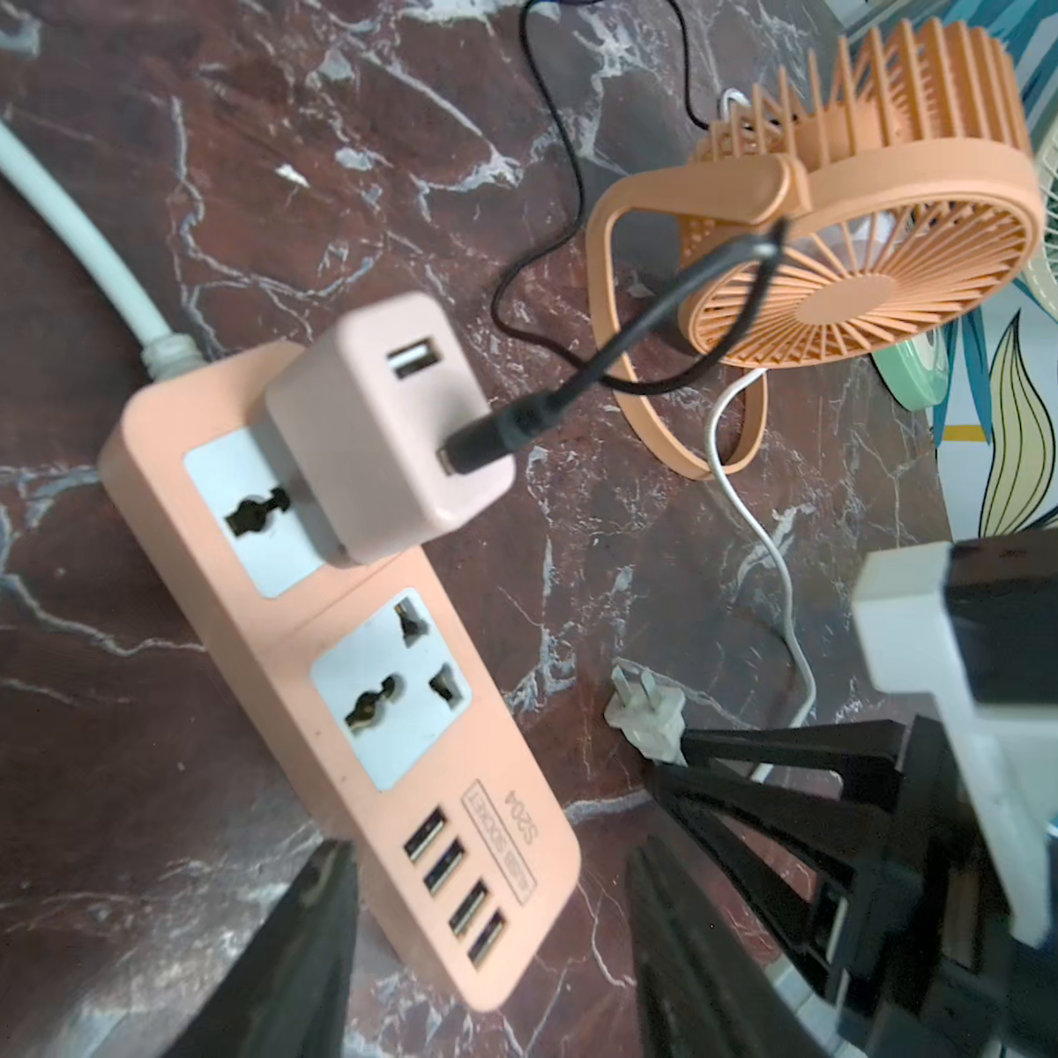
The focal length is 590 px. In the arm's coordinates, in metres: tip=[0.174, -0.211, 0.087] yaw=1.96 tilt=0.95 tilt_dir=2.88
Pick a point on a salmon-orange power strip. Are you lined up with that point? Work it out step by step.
Salmon-orange power strip: pixel (378, 698)
Where the gripper would land if lowered vertically: (338, 810)
Error right in the image ≈ 0.009 m
Error up in the image ≈ 0.023 m
Image right, in the arm's axes = (cos(yaw), sin(yaw)) = (cos(1.96), sin(1.96)) = (-0.379, 0.925)
Image up, in the arm's axes = (-sin(yaw), cos(yaw)) = (-0.925, -0.379)
Move = error right · image right + error up · image up = 0.009 · (-0.379, 0.925) + 0.023 · (-0.925, -0.379) = (-0.025, 0.000) m
Goal = tip + move = (0.174, -0.211) + (-0.025, 0.000) = (0.149, -0.211) m
Length of the move = √((-0.025)² + 0.000²) = 0.025 m
Lined up (within 0.02 m)? 0.025 ≥ 0.02, so no
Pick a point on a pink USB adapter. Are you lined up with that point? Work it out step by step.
Pink USB adapter: pixel (387, 429)
Where the gripper would land if lowered vertically: (338, 810)
Error right in the image ≈ -0.018 m (measured in the arm's xy plane; from this camera angle, the point appears right of the landing spot)
Error up in the image ≈ 0.067 m
Image right, in the arm's axes = (cos(yaw), sin(yaw)) = (cos(1.96), sin(1.96)) = (-0.379, 0.925)
Image up, in the arm's axes = (-sin(yaw), cos(yaw)) = (-0.925, -0.379)
Move = error right · image right + error up · image up = -0.018 · (-0.379, 0.925) + 0.067 · (-0.925, -0.379) = (-0.055, -0.042) m
Goal = tip + move = (0.174, -0.211) + (-0.055, -0.042) = (0.119, -0.253) m
Length of the move = √((-0.055)² + (-0.042)²) = 0.069 m
Lined up (within 0.02 m)? 0.069 ≥ 0.02, so no
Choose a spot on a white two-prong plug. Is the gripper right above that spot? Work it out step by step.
White two-prong plug: pixel (647, 716)
Where the gripper would land if lowered vertically: (338, 810)
Error right in the image ≈ 0.144 m
Error up in the image ≈ 0.013 m
Image right, in the arm's axes = (cos(yaw), sin(yaw)) = (cos(1.96), sin(1.96)) = (-0.379, 0.925)
Image up, in the arm's axes = (-sin(yaw), cos(yaw)) = (-0.925, -0.379)
Move = error right · image right + error up · image up = 0.144 · (-0.379, 0.925) + 0.013 · (-0.925, -0.379) = (-0.067, 0.128) m
Goal = tip + move = (0.174, -0.211) + (-0.067, 0.128) = (0.107, -0.083) m
Length of the move = √((-0.067)² + 0.128²) = 0.144 m
Lined up (within 0.02 m)? 0.144 ≥ 0.02, so no
